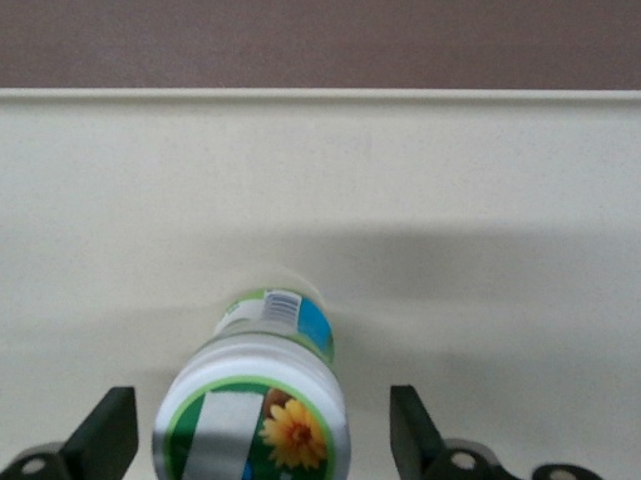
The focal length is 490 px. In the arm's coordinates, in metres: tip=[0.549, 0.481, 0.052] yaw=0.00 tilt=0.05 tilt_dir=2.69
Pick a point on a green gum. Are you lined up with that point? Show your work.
Green gum: at (252, 430)
Going straight down, the gripper lands at: (265, 394)
Error right in the picture ≈ -0.001 m
Error up in the picture ≈ 0.002 m
Picture right, in the arm's axes = (cos(yaw), sin(yaw)) = (cos(0.00), sin(0.00)) = (1.000, 0.000)
Picture up, in the arm's axes = (-sin(yaw), cos(yaw)) = (0.000, 1.000)
Move = error right · picture right + error up · picture up = -0.001 · (1.000, 0.000) + 0.002 · (0.000, 1.000) = (-0.001, 0.002) m
New position = tip + move = (0.549, 0.481) + (-0.001, 0.002) = (0.548, 0.483) m
Distance to move = √((-0.001)² + 0.002²) = 0.002 m
Lined up (within 0.02 m)? 0.002 < 0.02, so yes
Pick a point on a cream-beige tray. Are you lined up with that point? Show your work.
Cream-beige tray: at (39, 241)
Going straight down, the gripper lands at: (265, 394)
Error right in the picture ≈ -0.104 m
Error up in the picture ≈ 0.044 m
Picture right, in the arm's axes = (cos(yaw), sin(yaw)) = (cos(0.00), sin(0.00)) = (1.000, 0.000)
Picture up, in the arm's axes = (-sin(yaw), cos(yaw)) = (0.000, 1.000)
Move = error right · picture right + error up · picture up = -0.104 · (1.000, 0.000) + 0.044 · (0.000, 1.000) = (-0.104, 0.044) m
New position = tip + move = (0.549, 0.481) + (-0.104, 0.044) = (0.445, 0.525) m
Distance to move = √((-0.104)² + 0.044²) = 0.113 m
Lined up (within 0.02 m)? 0.113 ≥ 0.02, so no
